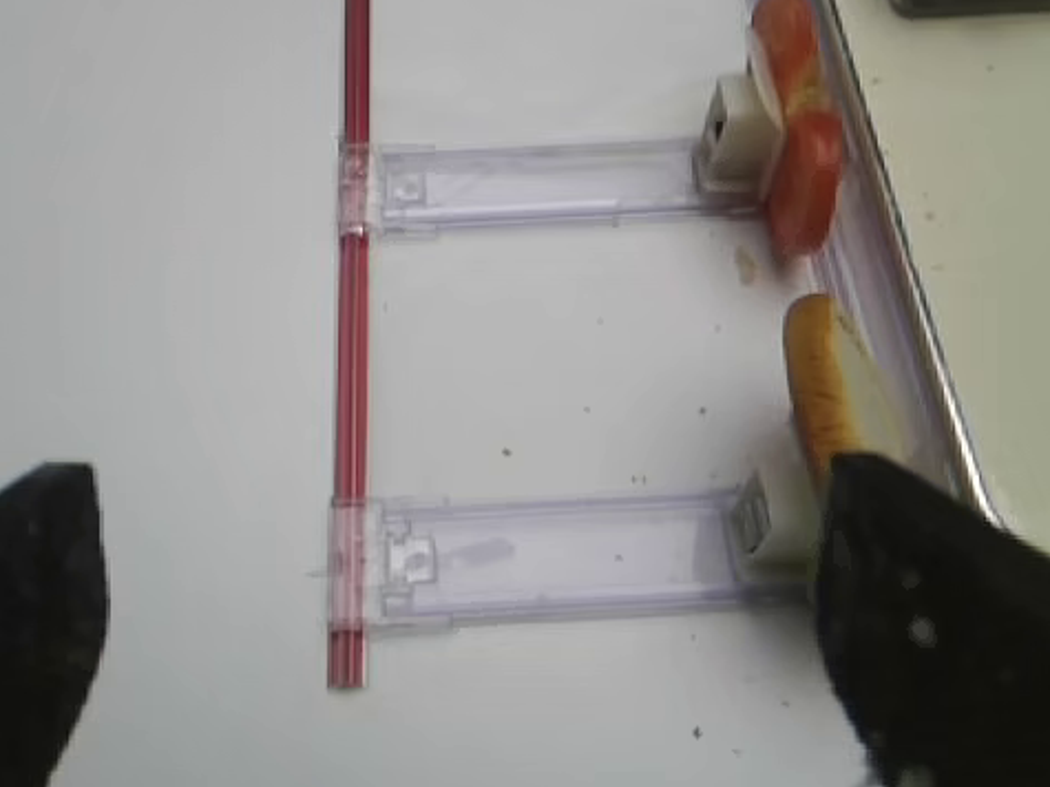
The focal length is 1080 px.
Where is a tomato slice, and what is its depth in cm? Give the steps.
Location: (803, 189)
Endpoints: (787, 258), (824, 110)
Size in the image = √((824 - 787)² + (258 - 110)²) = 153 px
Actual size ≈ 4.9 cm
Depth = focal length × actual size / size in the image = 1080 × 4.9 / 153 = 34.6 cm
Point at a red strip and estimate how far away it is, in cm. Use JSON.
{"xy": [352, 357], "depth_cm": 36.8}
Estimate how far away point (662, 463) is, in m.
0.346
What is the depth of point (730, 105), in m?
0.365
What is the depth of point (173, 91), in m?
0.431
